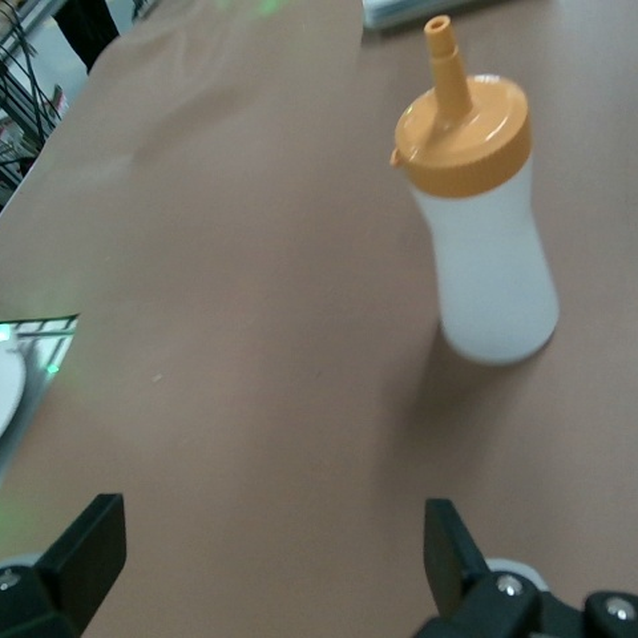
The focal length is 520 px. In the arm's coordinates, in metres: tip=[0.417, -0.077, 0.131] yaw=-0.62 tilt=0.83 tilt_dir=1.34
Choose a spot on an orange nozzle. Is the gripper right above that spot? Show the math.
Orange nozzle: at (447, 65)
Where the gripper would land: (392, 578)
Gap right in the image ≈ 0.085 m
Gap up in the image ≈ 0.137 m
Image right, in the arm's axes = (cos(yaw), sin(yaw)) = (cos(-0.62), sin(-0.62)) = (0.814, -0.581)
Image up, in the arm's axes = (-sin(yaw), cos(yaw)) = (0.581, 0.814)
Move = gap right × image right + gap up × image up = 0.085 × (0.814, -0.581) + 0.137 × (0.581, 0.814) = (0.149, 0.062) m
Goal = tip + move = (0.417, -0.077) + (0.149, 0.062) = (0.566, -0.015) m
Distance to move = √(0.149² + 0.062²) = 0.161 m
Lined up (within 0.02 m)? 0.161 ≥ 0.02, so no
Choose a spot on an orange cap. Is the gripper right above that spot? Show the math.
Orange cap: at (464, 133)
Where the gripper would land: (392, 578)
Gap right in the image ≈ 0.086 m
Gap up in the image ≈ 0.126 m
Image right, in the arm's axes = (cos(yaw), sin(yaw)) = (cos(-0.62), sin(-0.62)) = (0.814, -0.581)
Image up, in the arm's axes = (-sin(yaw), cos(yaw)) = (0.581, 0.814)
Move = gap right × image right + gap up × image up = 0.086 × (0.814, -0.581) + 0.126 × (0.581, 0.814) = (0.143, 0.053) m
Goal = tip + move = (0.417, -0.077) + (0.143, 0.053) = (0.560, -0.024) m
Distance to move = √(0.143² + 0.053²) = 0.153 m
Lined up (within 0.02 m)? 0.153 ≥ 0.02, so no
